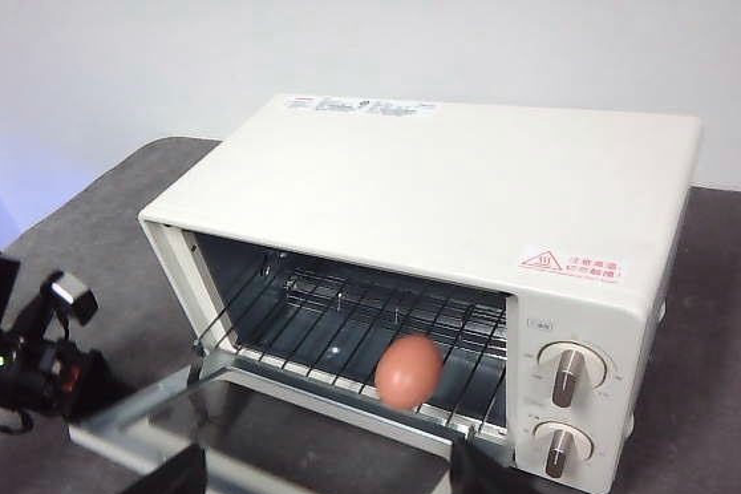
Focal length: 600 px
### Counting sideways only, which of the cream toaster oven at (422, 174) or the oven door at (291, 465) sits farther from the left side of the frame?
Options: the cream toaster oven | the oven door
the cream toaster oven

### Would pushing the oven door at (291, 465) to the right, as seen from the camera, move it toward the cream toaster oven at (422, 174)?
Options: yes | no
yes

### In a y-up frame laid over the photo, is the y component of the offset vector from the cream toaster oven at (422, 174) toward the oven door at (291, 465) negative or positive?
Options: positive | negative
negative

